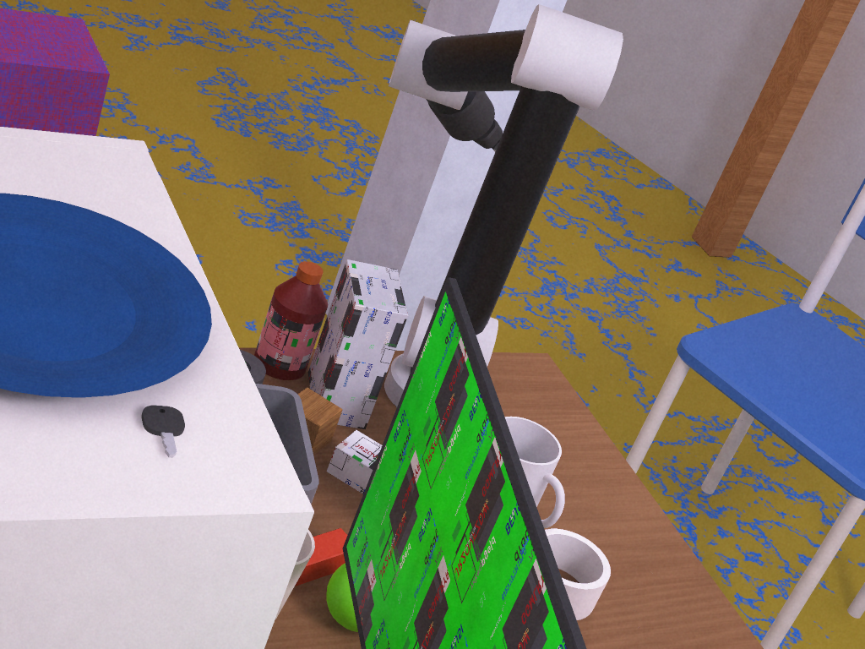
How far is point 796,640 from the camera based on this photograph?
8.785ft

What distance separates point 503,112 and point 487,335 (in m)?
0.991

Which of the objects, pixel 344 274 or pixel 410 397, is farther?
pixel 344 274

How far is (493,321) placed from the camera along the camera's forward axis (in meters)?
1.779

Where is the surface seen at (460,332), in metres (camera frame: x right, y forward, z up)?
(0.023, 1.158, -0.006)

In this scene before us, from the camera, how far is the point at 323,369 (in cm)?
172.3

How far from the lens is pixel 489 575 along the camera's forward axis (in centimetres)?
102.2

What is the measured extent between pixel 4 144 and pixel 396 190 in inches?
68.99

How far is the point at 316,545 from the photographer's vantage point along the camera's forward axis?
4.913ft

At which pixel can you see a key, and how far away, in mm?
(164, 425), 870 mm

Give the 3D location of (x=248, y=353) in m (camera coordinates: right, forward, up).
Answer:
(-0.222, 1.760, -0.035)

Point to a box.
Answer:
[358, 340]

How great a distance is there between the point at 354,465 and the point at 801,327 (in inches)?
52.02

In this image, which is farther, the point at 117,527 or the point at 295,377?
the point at 295,377

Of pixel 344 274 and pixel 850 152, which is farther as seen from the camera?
pixel 850 152

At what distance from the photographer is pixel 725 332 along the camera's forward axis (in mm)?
2576

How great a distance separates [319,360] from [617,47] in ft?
1.700

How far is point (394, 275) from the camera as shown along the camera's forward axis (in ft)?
5.642

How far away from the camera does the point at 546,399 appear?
6.323 ft
